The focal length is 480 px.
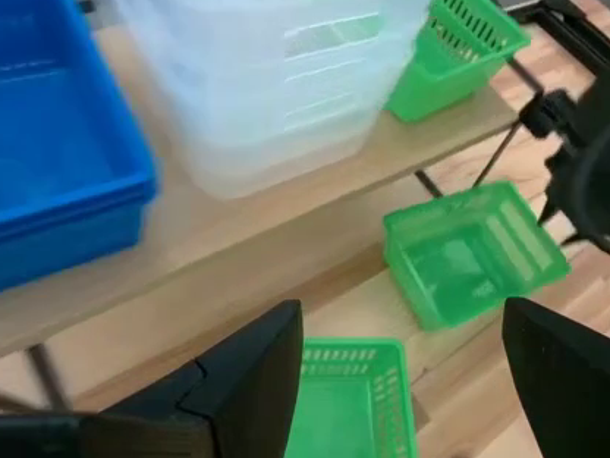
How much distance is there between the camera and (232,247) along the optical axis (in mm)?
275

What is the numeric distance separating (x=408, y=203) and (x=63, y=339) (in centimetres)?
33.3

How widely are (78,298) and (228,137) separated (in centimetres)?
10.6

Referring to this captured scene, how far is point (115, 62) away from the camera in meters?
0.326

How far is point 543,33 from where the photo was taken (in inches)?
28.44

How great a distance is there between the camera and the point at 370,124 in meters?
0.293

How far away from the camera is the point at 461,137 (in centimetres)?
35.0

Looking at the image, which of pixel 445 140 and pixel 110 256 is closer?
pixel 110 256

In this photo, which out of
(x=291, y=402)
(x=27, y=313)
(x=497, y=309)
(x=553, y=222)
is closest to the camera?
(x=291, y=402)

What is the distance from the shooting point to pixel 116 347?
380 millimetres

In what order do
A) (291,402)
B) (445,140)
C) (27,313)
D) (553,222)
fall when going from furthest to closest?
(553,222), (445,140), (27,313), (291,402)

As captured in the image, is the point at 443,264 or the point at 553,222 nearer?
the point at 443,264

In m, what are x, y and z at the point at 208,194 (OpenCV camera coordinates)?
(-0.054, -0.020, 0.284)

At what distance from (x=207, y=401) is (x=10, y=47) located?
0.957ft

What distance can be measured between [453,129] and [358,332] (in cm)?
18.9

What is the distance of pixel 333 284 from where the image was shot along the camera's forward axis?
1.426 feet

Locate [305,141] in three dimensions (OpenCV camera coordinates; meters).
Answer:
(0.001, -0.050, 0.273)

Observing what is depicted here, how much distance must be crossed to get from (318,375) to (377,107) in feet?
0.713

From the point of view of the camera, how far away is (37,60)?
11.54 inches

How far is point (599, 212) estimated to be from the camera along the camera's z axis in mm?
307

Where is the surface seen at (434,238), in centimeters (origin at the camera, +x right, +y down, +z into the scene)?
(13.3, 1.0, 47.4)

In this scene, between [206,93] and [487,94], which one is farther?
[487,94]

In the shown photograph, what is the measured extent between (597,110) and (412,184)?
253 mm
